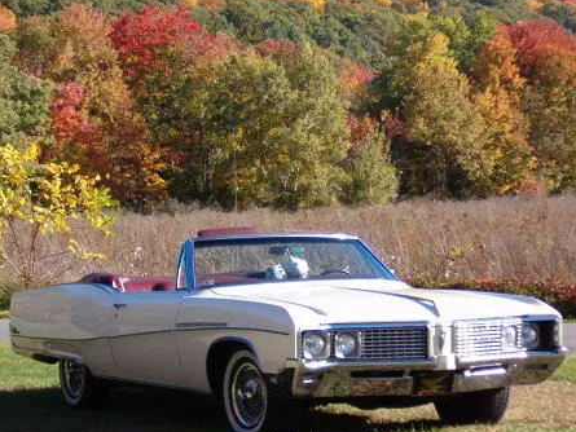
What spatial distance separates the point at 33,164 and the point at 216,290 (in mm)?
16355

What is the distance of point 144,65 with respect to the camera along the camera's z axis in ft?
204

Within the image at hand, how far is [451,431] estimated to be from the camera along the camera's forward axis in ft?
28.3

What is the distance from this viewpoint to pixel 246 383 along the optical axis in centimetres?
860

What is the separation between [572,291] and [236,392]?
1364 cm

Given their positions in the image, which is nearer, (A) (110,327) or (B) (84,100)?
(A) (110,327)

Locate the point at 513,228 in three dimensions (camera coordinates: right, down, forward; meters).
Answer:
(4.81, 0.26, 24.61)

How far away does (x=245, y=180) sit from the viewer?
5342 centimetres

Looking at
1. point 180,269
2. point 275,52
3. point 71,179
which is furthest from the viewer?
point 275,52

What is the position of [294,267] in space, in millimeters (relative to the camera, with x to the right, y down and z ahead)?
(55, 433, 9757)

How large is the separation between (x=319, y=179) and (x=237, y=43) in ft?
74.8

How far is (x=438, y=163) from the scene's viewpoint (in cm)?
6324

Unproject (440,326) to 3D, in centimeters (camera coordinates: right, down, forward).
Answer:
(108, 78, 816)

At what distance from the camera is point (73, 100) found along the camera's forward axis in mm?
58338

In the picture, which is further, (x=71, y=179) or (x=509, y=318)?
(x=71, y=179)

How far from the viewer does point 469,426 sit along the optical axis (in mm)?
8842

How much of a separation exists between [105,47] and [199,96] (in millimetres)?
11583

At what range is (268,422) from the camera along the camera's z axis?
829 centimetres

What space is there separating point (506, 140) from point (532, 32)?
10704 millimetres

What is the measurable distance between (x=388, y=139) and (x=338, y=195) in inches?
237

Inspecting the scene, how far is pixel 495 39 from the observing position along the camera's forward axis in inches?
2755

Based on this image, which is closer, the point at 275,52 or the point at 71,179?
the point at 71,179

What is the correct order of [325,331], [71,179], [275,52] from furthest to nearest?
[275,52]
[71,179]
[325,331]
